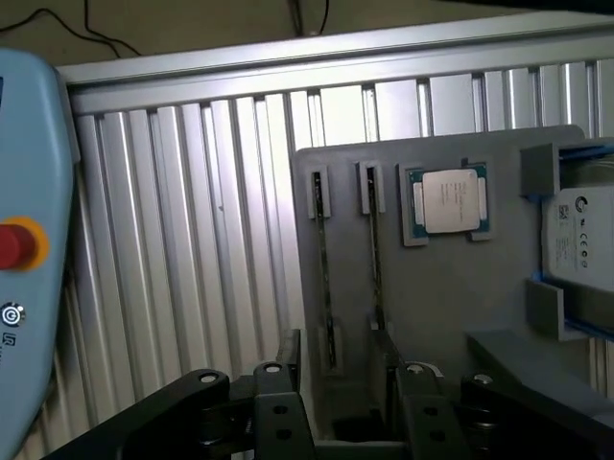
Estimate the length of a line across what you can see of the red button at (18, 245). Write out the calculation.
Actual span ≈ 2.7 cm
Opposite edges: (18, 225), (18, 267)
Span in pixels = 267 - 225 = 42 px
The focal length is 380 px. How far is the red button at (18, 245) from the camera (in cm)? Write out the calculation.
Distance = focal length * actual span / span in pixels = 380 * 2.7 / 42 = 24.4 cm
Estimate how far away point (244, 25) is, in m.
1.065
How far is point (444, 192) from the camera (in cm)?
25.6
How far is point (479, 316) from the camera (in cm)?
27.6
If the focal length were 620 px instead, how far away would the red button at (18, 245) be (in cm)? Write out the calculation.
Distance = focal length * actual span / span in pixels = 620 * 2.7 / 42 = 39.9 cm
